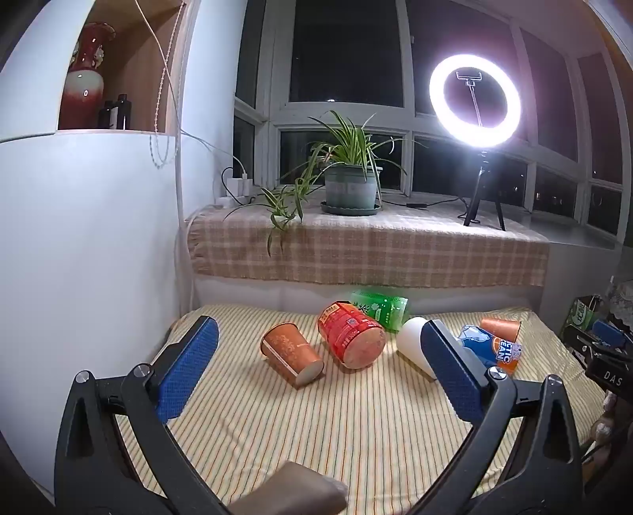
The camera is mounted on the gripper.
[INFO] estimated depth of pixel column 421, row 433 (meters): 0.232
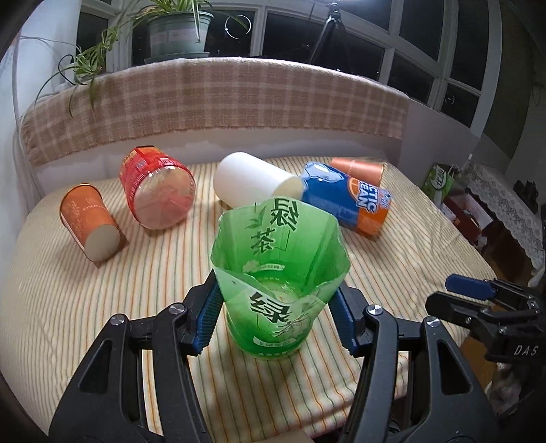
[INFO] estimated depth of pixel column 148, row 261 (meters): 0.201
